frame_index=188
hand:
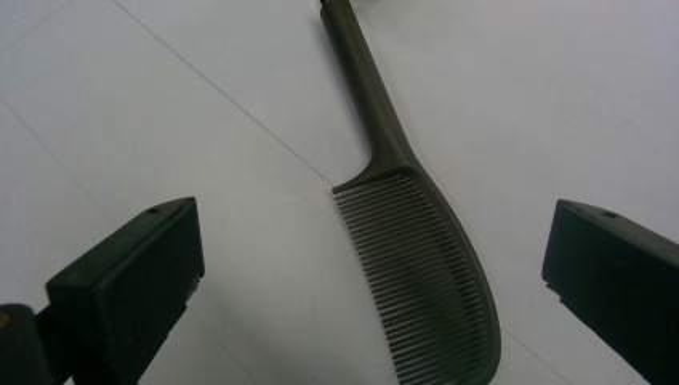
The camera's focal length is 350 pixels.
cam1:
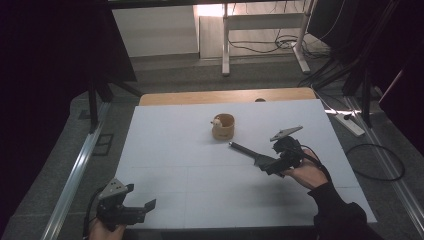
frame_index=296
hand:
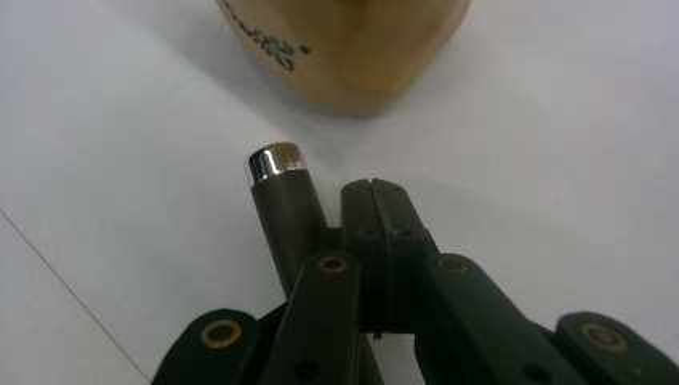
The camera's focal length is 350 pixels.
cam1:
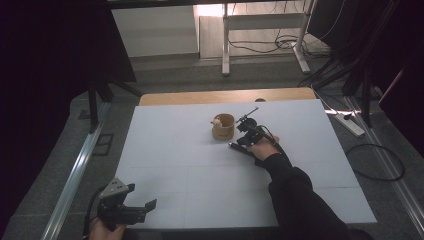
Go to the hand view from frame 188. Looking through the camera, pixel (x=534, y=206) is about 17.5 centimetres away.
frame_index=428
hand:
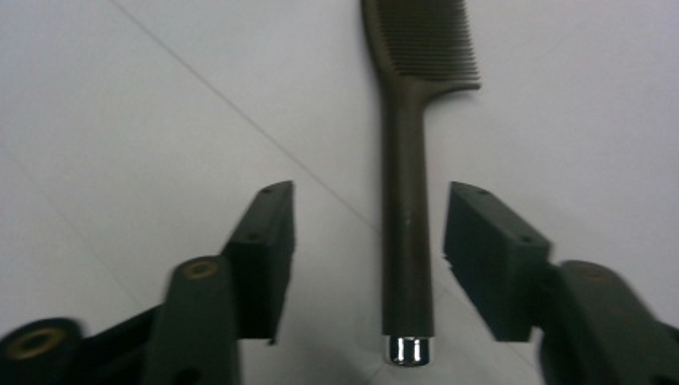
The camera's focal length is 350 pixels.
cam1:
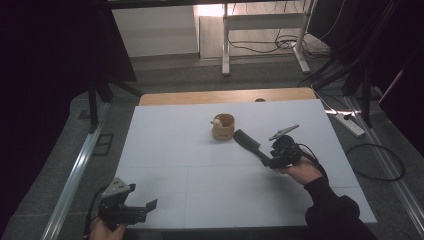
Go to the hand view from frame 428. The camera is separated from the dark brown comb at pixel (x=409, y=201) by 13.9 centimetres.
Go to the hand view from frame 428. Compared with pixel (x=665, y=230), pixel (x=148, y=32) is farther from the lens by 4.4 centimetres.
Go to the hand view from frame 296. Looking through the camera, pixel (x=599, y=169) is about 11.2 centimetres away.
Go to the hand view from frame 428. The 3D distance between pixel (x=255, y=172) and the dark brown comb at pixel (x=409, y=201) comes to 7.2 centimetres.
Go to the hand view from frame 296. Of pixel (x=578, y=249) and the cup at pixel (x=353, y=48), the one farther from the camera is pixel (x=578, y=249).
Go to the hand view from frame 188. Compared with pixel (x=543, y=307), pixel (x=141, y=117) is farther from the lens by 4.3 centimetres.
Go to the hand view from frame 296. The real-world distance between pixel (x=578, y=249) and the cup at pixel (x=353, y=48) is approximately 9.2 centimetres.
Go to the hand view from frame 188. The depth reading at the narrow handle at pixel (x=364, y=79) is 18.9 centimetres.
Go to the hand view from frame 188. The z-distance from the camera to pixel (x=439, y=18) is 21.3 centimetres.
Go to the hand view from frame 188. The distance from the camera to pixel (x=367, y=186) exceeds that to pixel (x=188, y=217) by 9.1 centimetres.
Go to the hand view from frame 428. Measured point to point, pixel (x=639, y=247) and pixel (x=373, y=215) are 10.9 centimetres apart.
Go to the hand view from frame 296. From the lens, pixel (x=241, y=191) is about 12.2 centimetres away.
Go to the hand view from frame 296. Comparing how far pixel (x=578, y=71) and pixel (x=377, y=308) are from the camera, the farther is pixel (x=578, y=71).
